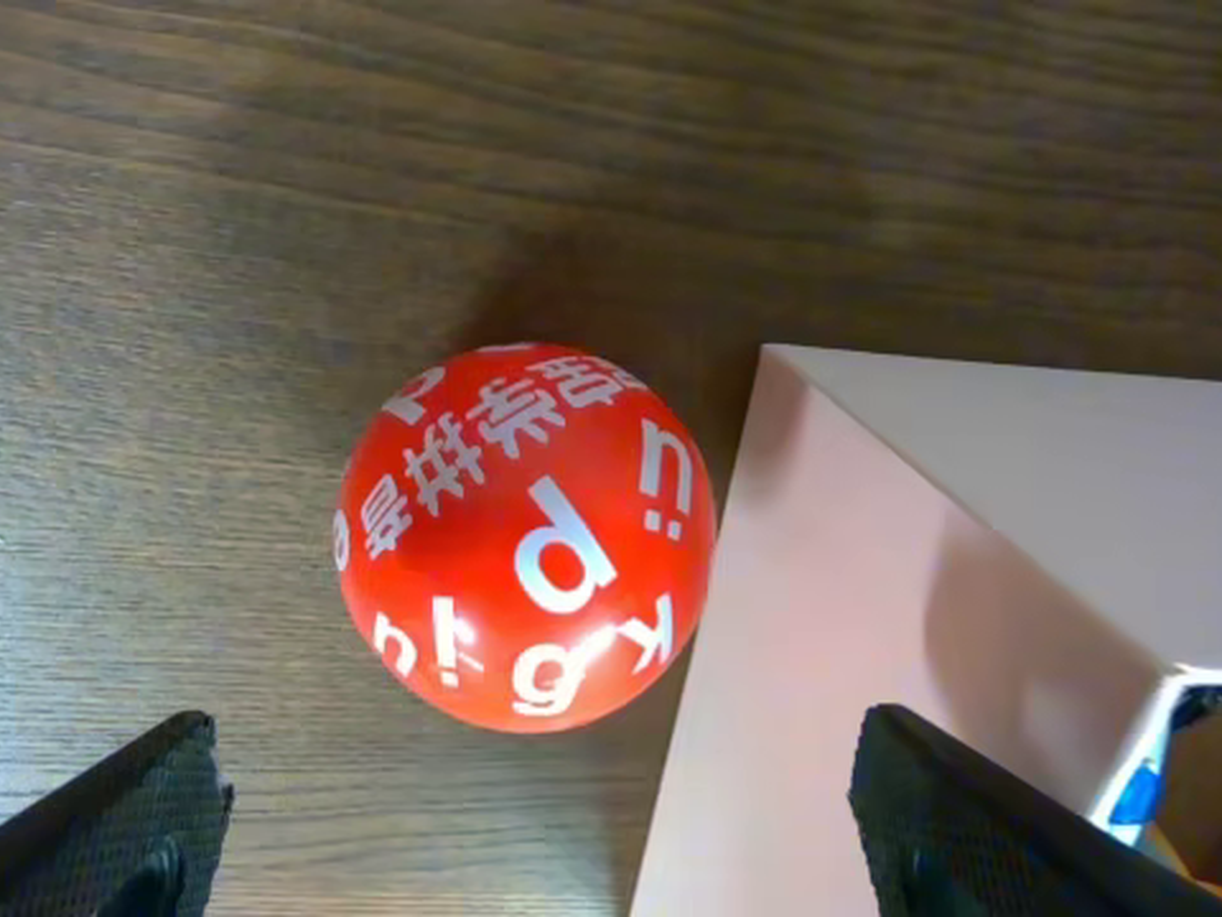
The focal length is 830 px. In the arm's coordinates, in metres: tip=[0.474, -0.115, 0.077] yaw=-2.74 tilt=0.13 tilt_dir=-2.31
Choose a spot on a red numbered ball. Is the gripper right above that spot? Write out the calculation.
Red numbered ball: pixel (525, 513)
Going straight down, the gripper lands at: (524, 654)
Error right in the picture ≈ 0.000 m
Error up in the picture ≈ 0.018 m
Picture right, in the arm's axes = (cos(yaw), sin(yaw)) = (cos(-2.74), sin(-2.74)) = (-0.920, -0.391)
Picture up, in the arm's axes = (-sin(yaw), cos(yaw)) = (0.391, -0.920)
Move = error right × picture right + error up × picture up = 0.000 × (-0.920, -0.391) + 0.018 × (0.391, -0.920) = (0.007, -0.017) m
New position = tip + move = (0.474, -0.115) + (0.007, -0.017) = (0.481, -0.132) m
Distance to move = √(0.007² + (-0.017)²) = 0.018 m
Lined up (within 0.02 m)? 0.018 < 0.02, so yes
